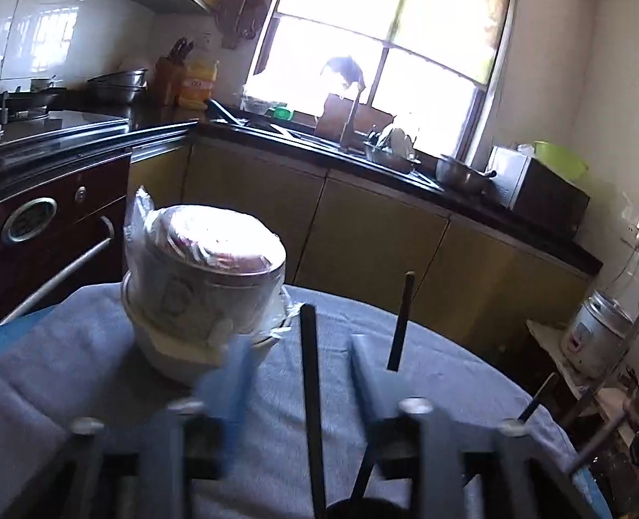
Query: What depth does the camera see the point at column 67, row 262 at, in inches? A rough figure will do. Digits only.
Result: 17
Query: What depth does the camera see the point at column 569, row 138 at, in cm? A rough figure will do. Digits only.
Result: 137
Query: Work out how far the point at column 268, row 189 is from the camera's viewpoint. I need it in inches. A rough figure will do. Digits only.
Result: 39
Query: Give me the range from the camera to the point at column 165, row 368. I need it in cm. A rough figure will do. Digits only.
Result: 29
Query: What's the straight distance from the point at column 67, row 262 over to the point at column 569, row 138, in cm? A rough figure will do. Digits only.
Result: 217
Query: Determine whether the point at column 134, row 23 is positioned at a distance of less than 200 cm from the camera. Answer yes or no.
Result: Yes.
